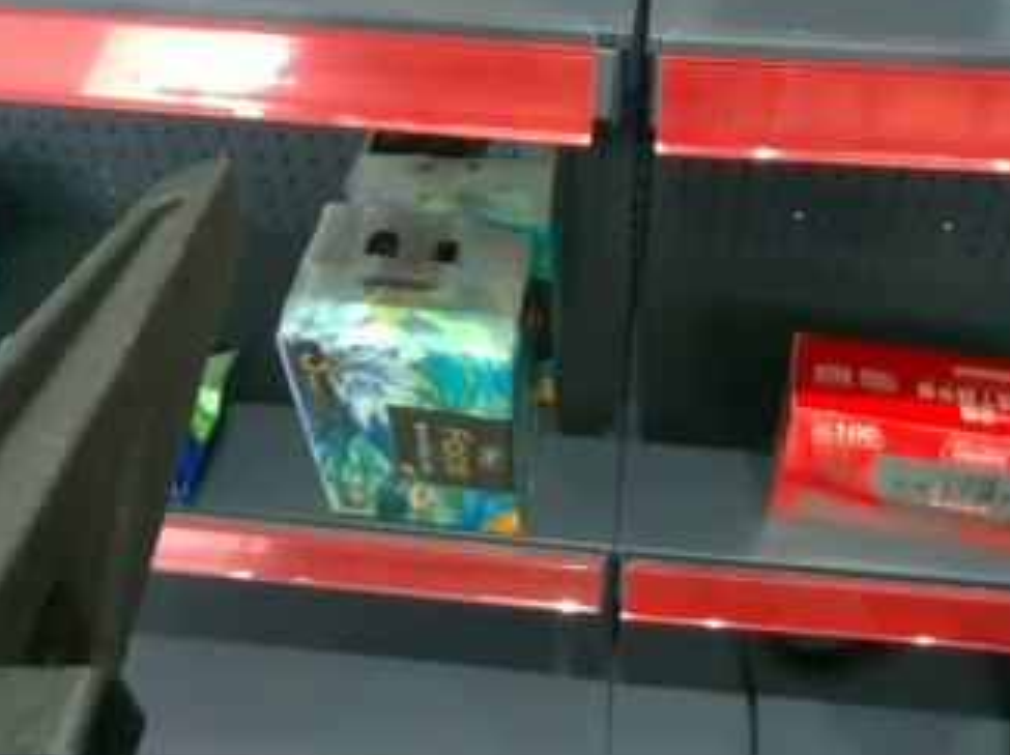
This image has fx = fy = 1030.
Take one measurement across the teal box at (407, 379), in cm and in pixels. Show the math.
Physical span ≈ 20.4 cm
Opposite edges: (394, 519), (424, 213)
Span in pixels = √((424 - 394)² + (519 - 213)²) = 307 px
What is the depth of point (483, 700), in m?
0.85
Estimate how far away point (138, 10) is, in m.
0.41
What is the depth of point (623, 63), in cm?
41.3
